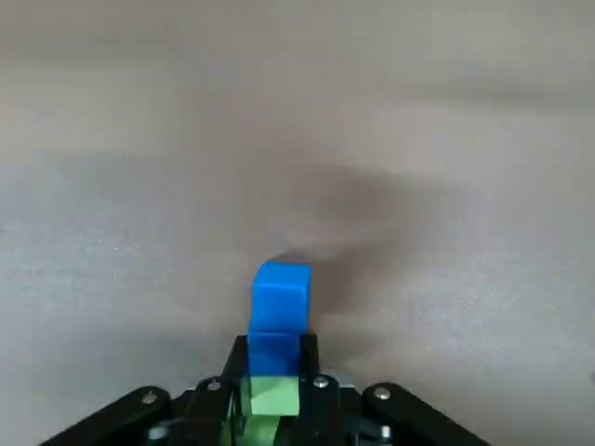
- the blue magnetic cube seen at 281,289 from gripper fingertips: 4.3 centimeters
